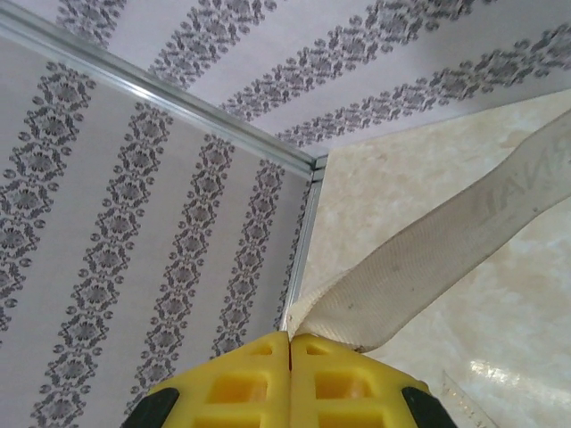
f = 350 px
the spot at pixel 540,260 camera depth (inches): 15
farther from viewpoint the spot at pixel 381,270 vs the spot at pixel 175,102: spot at pixel 175,102
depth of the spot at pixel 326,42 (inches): 17
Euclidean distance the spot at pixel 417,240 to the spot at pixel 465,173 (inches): 17
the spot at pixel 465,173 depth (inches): 19
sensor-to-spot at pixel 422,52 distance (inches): 16
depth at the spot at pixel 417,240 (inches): 4
